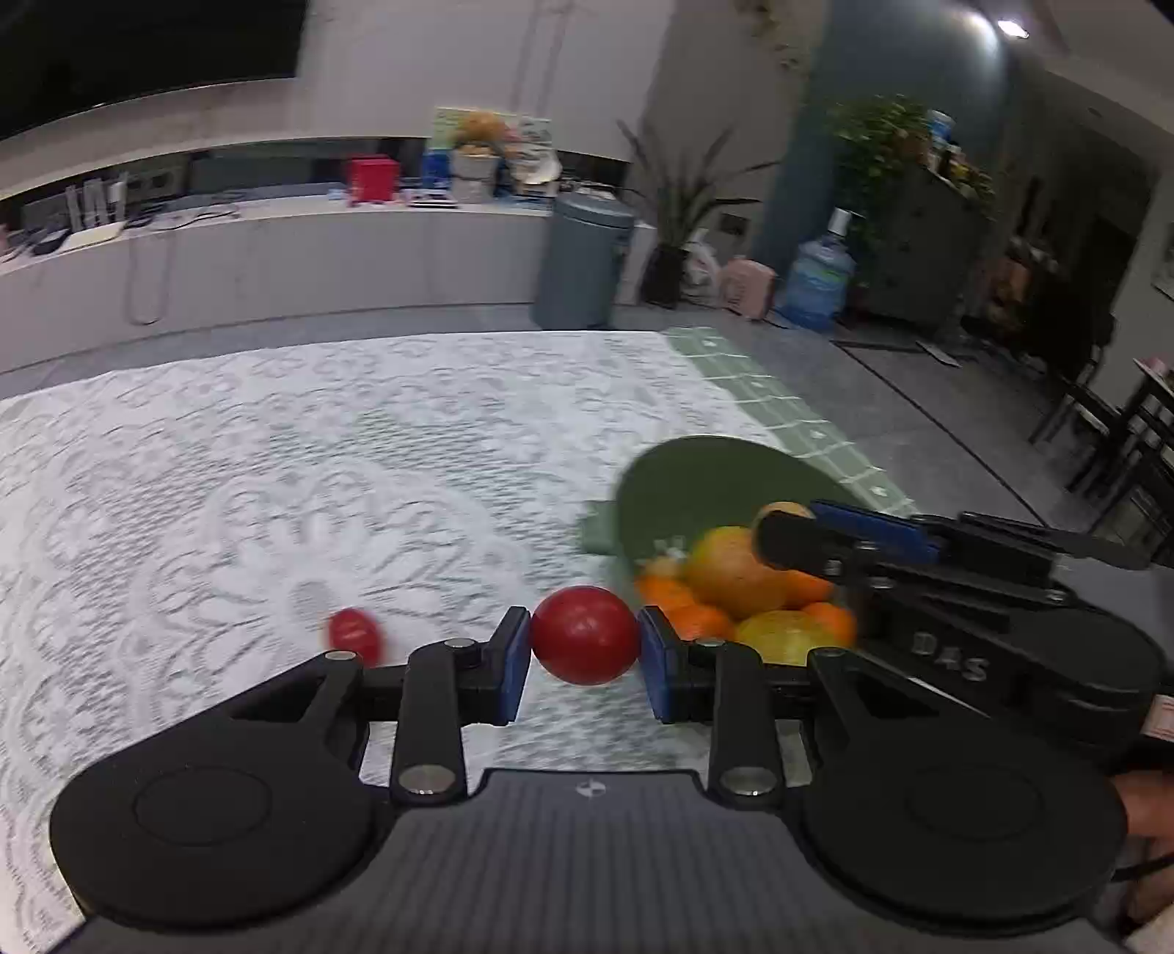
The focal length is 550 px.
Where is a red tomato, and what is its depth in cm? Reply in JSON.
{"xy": [585, 637], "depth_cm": 14.0}
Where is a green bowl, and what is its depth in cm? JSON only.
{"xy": [682, 488], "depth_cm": 34.6}
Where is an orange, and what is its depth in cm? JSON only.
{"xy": [695, 621], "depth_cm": 24.8}
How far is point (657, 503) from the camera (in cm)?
33.8
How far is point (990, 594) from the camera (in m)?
0.114
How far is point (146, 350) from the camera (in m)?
1.080
